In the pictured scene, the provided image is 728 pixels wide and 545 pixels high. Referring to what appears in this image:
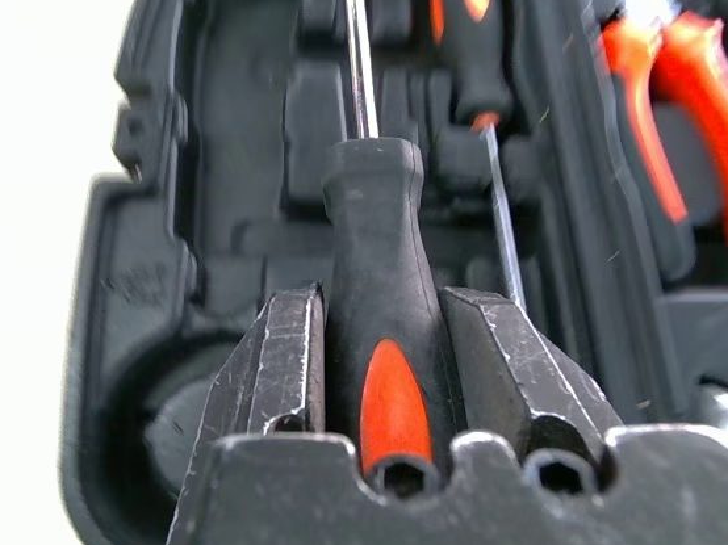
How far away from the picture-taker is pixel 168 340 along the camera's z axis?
13.2cm

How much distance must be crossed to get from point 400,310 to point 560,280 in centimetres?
8.1

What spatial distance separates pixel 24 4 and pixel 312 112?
0.417 feet

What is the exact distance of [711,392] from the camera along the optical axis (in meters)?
0.139

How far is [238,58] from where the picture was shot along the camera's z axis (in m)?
0.193

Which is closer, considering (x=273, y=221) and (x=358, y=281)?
(x=358, y=281)

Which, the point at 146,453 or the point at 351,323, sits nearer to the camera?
the point at 351,323

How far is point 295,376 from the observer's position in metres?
0.064

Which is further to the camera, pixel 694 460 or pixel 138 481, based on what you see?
pixel 138 481

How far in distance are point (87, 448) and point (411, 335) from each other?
0.087 meters

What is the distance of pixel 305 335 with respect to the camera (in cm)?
7.4

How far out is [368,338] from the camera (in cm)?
8.3

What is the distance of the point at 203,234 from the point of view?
0.162m

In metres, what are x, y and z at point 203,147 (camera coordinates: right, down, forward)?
(-0.054, -0.042, 0.175)

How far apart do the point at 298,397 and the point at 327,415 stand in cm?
2.0

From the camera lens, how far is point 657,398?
5.13 inches

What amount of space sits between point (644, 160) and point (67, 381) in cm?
17.3

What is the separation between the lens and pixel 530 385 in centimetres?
6.3

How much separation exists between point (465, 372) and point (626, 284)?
0.284ft

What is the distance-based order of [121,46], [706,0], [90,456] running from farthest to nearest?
[706,0]
[121,46]
[90,456]

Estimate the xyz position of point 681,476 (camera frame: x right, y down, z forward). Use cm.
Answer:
(2.8, 1.8, 4.6)

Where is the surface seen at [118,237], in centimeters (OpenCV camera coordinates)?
(-6.7, -1.0, 14.1)

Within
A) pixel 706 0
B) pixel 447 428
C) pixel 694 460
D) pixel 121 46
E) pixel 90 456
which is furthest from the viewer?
pixel 706 0
